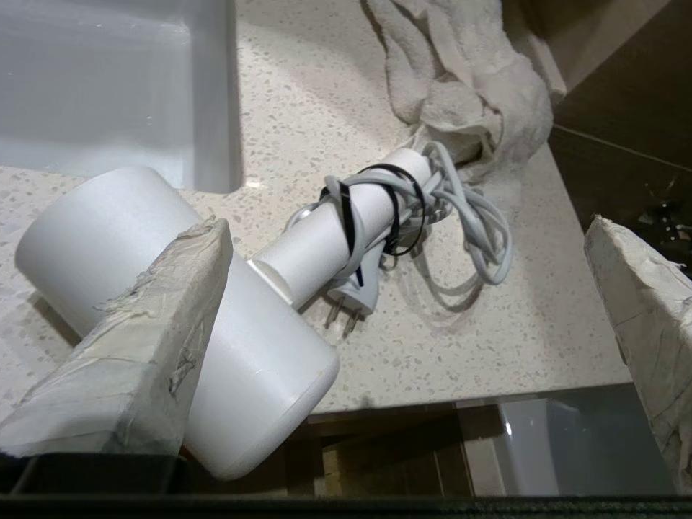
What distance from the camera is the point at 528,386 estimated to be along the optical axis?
0.310 meters

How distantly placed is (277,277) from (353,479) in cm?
70.7

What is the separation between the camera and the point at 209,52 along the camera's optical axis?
37.8cm

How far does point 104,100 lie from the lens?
0.338m

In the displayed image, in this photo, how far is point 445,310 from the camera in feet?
1.015

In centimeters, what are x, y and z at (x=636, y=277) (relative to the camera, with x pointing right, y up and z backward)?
(6.2, -0.4, -9.5)

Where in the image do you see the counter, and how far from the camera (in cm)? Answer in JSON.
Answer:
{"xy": [415, 345], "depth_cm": 28.6}

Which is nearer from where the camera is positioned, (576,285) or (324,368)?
(324,368)

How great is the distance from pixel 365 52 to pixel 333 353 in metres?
0.299

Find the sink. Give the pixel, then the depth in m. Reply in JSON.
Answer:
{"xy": [54, 79], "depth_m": 0.330}

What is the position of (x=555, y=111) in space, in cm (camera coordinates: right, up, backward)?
(21.5, 15.2, -46.6)

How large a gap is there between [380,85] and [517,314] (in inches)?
8.53

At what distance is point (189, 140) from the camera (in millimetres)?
350

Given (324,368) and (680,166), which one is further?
(680,166)

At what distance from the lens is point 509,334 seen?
0.325 metres

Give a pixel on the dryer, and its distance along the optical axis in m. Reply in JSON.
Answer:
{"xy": [261, 360], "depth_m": 0.174}

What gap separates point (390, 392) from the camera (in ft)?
0.867

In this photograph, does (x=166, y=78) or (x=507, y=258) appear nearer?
(x=507, y=258)

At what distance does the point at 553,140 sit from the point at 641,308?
0.476 metres

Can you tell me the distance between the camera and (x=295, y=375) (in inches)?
6.91
